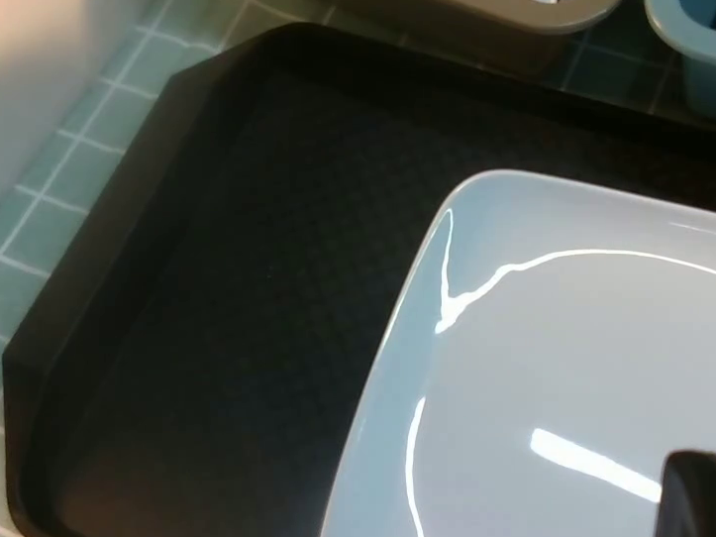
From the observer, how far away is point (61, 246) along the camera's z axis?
1.591 feet

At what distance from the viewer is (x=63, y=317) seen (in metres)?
0.435

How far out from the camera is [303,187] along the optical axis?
476 mm

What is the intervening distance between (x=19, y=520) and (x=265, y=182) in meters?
0.200

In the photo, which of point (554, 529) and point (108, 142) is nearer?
point (554, 529)

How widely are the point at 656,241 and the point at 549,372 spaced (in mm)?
85

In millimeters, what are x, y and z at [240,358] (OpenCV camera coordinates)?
(-57, 44, 439)

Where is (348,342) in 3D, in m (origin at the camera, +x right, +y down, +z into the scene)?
(-0.005, 0.036, 0.434)

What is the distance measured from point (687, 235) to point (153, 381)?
0.268 meters

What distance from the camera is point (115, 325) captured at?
449 millimetres

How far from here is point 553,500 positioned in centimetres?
38.9

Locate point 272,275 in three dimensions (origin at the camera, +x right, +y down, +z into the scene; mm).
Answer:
(-43, 4, 456)

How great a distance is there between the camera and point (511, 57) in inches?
18.16

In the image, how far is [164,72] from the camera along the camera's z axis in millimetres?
523

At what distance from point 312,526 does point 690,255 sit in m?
0.219

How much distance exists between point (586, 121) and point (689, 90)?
53 mm

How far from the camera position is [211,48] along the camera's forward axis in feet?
1.722

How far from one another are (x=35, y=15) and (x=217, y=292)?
0.162 meters

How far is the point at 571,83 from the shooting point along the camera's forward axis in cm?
48.4

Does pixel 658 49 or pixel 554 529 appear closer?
pixel 554 529
